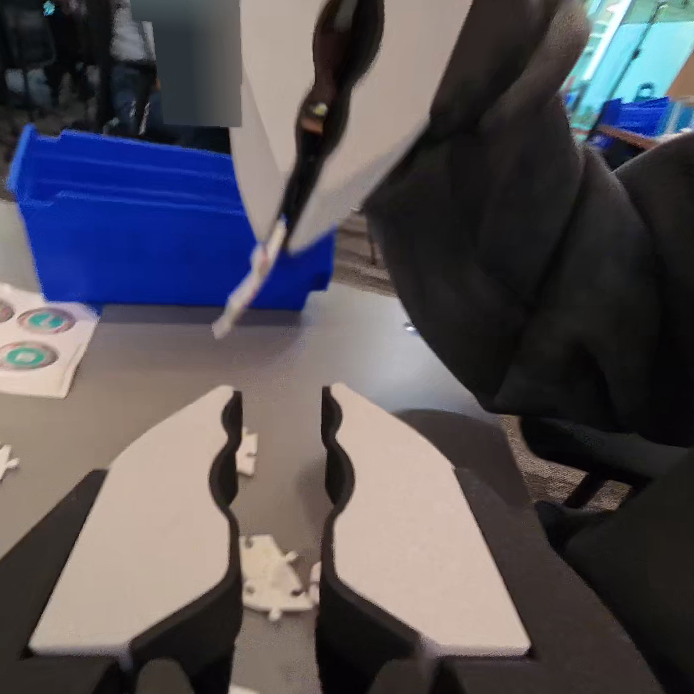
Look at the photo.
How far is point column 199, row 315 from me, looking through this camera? 46.0 cm
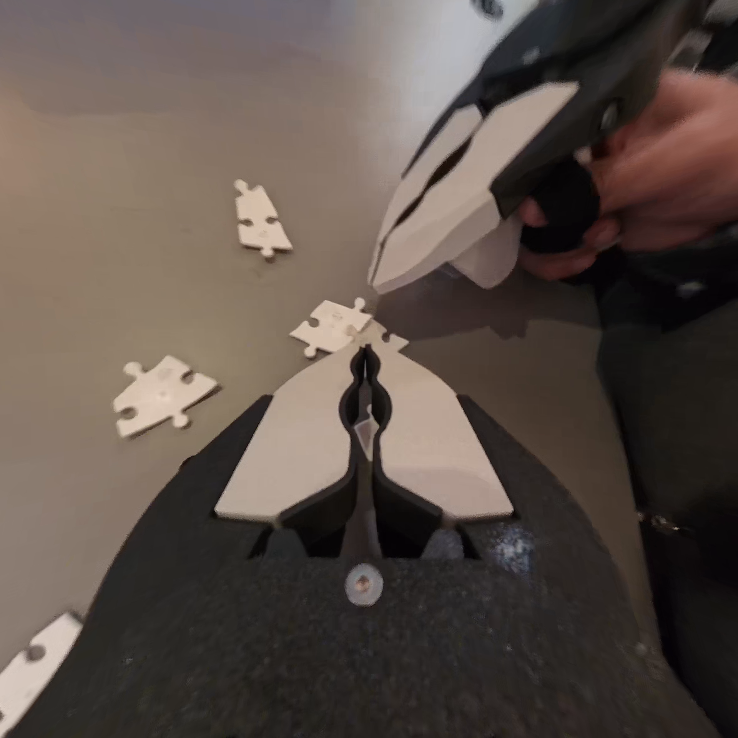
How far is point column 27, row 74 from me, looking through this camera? 15.7 cm
